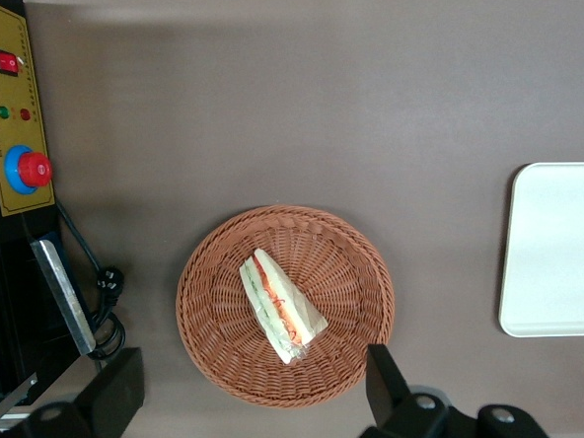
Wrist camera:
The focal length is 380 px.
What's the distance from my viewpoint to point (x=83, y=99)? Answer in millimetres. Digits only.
518
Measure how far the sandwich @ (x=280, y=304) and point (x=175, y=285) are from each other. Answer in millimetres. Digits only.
185
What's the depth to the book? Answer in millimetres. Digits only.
no book visible
